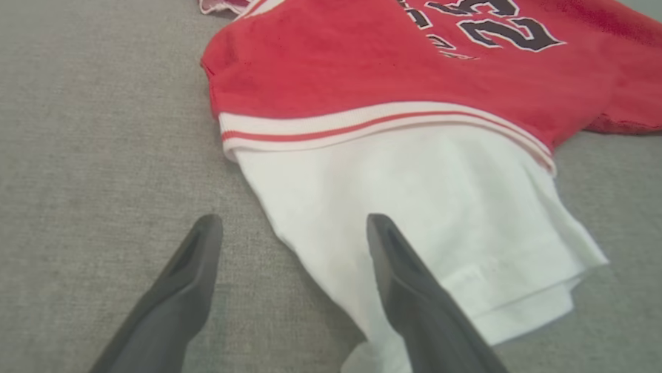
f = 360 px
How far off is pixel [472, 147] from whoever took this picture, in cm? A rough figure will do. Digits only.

15

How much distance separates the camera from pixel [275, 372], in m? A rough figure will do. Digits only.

0.11

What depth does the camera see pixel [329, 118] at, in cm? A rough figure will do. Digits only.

16

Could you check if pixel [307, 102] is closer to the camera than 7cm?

nope

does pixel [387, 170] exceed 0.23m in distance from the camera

nope

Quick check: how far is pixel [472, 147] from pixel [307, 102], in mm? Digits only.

73

